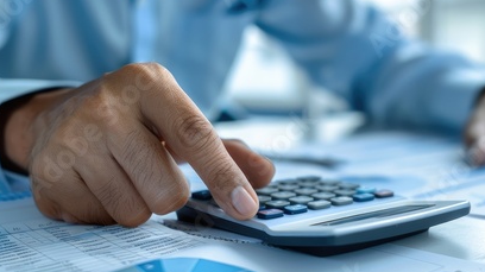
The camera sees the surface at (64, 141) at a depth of 16.7 in.
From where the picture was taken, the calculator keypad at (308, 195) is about 16.7 in away.
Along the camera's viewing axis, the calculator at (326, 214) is 15.5 in out.
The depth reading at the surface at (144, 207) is 16.4 in.
